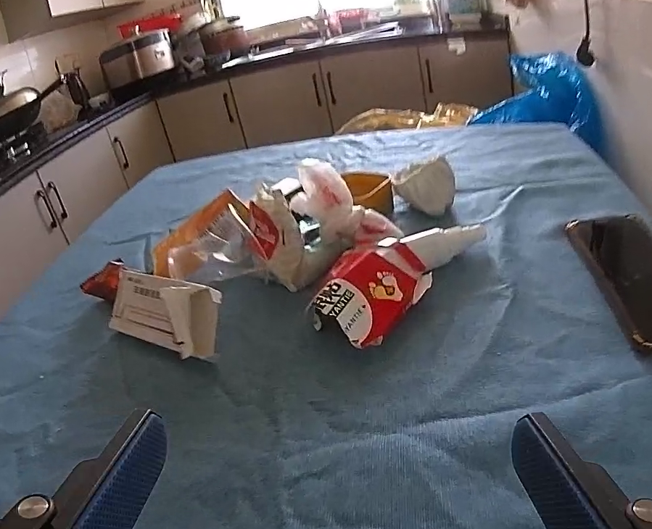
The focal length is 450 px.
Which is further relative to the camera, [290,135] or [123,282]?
[290,135]

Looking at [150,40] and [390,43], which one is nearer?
[390,43]

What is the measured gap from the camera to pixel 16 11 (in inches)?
51.91

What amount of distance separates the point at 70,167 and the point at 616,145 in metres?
1.457

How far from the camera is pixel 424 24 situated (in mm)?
1734

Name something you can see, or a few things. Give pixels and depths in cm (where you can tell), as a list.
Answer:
- blue-covered table [346,513]: 18.9 cm
- dark phone [643,280]: 27.1 cm
- red-and-white snack packet [371,298]: 29.4 cm
- flattened white carton [164,312]

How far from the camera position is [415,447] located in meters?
0.214

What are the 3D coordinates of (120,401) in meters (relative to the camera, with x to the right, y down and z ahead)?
(-0.146, 0.096, 0.281)

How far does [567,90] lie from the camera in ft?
2.453

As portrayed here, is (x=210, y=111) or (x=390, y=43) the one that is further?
(x=210, y=111)

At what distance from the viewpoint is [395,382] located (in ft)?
0.844

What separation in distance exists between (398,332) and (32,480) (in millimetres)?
274

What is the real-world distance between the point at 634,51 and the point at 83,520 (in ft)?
2.518

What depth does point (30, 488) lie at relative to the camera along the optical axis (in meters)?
0.220

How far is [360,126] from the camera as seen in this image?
109.9 centimetres

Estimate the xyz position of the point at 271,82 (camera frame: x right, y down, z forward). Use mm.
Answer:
(-210, -701, 1604)

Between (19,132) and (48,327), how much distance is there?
129.2cm

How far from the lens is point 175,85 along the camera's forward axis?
66.44 inches
